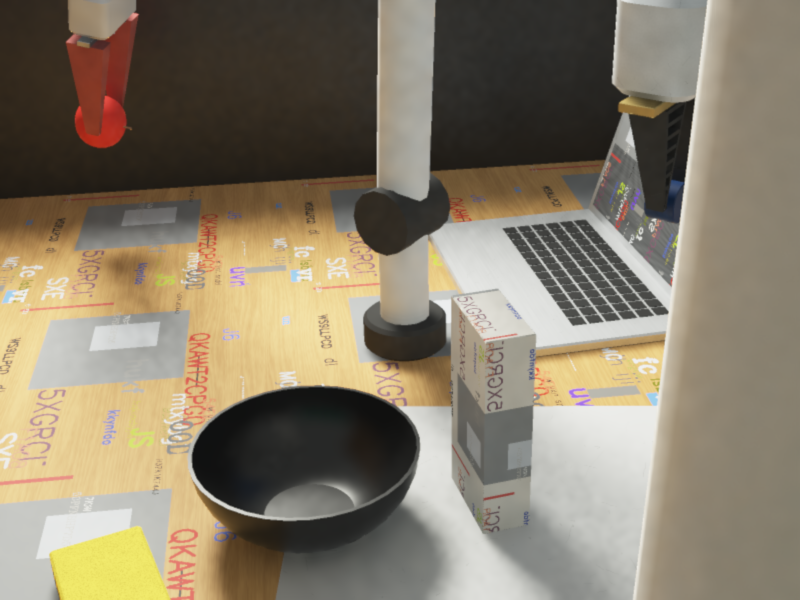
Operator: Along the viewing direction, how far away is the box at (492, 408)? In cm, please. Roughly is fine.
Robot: 84
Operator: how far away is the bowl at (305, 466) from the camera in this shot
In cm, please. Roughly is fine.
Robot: 97
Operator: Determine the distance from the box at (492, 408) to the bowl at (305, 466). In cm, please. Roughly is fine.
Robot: 21
